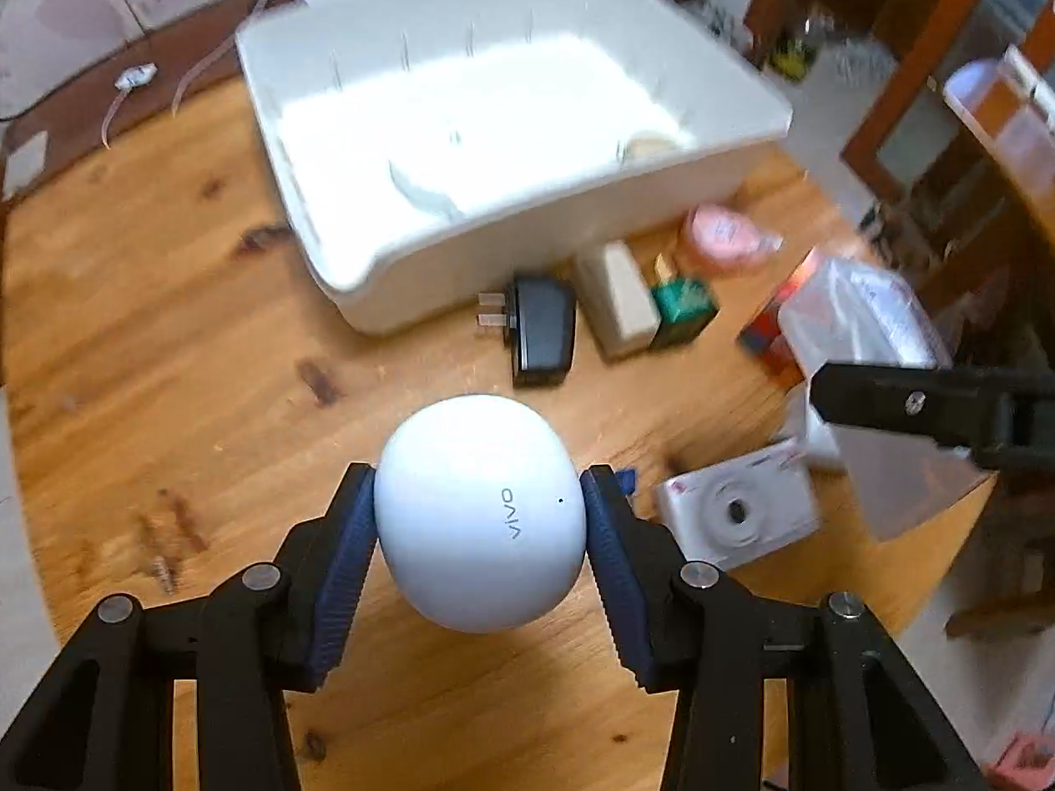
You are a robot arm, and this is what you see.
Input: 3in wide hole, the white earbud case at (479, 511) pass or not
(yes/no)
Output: yes
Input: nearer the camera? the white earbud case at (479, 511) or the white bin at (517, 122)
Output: It looks like the white earbud case is nearer.
